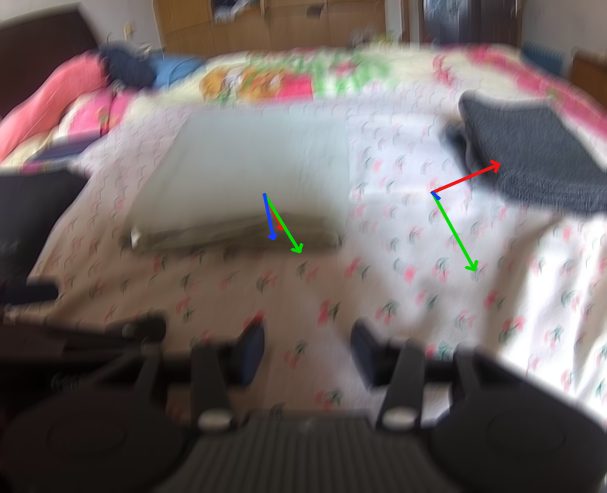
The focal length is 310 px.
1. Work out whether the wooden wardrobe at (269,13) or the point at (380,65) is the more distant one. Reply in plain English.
Given the wooden wardrobe at (269,13) and the point at (380,65), the farther one from the lens is the wooden wardrobe at (269,13).
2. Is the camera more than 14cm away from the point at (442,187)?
yes
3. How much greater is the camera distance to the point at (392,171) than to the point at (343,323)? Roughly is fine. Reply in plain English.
In this image, the point at (392,171) is behind the point at (343,323) by roughly 14cm.
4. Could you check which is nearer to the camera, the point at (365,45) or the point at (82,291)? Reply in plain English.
Between the point at (365,45) and the point at (82,291), the lens is nearest to the point at (82,291).
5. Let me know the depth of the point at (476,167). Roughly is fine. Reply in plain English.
The image puts the point at (476,167) at a depth of 30cm.
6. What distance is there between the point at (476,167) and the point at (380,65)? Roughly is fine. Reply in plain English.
The estimated distance from the point at (380,65) to the point at (476,167) is 58cm.
